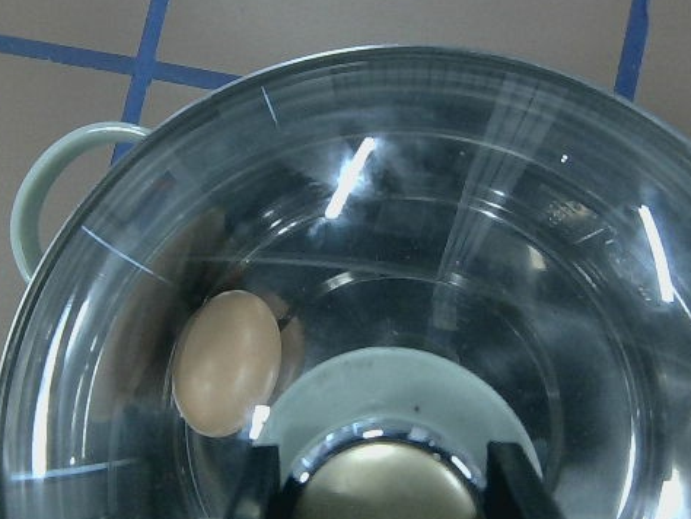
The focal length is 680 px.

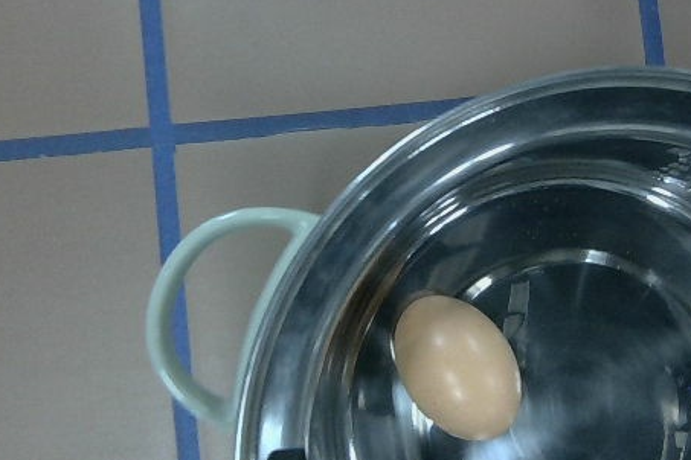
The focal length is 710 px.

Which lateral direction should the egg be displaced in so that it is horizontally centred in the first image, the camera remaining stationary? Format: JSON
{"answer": "right"}
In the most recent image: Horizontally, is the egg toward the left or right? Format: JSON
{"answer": "right"}
